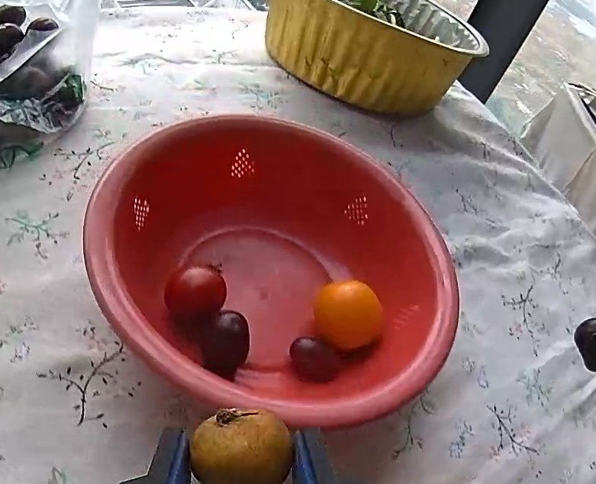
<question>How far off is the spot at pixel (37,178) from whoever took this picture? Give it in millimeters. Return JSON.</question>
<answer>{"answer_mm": 278}</answer>
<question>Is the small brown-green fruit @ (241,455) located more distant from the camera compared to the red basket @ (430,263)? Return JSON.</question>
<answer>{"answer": false}</answer>
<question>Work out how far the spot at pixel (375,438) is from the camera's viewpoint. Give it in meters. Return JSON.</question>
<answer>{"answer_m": 0.236}</answer>
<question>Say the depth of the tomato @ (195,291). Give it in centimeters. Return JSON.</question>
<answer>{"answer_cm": 23.0}</answer>
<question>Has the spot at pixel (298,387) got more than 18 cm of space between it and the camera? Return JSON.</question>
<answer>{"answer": true}</answer>
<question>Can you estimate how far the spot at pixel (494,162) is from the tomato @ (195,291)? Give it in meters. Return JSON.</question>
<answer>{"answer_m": 0.381}</answer>
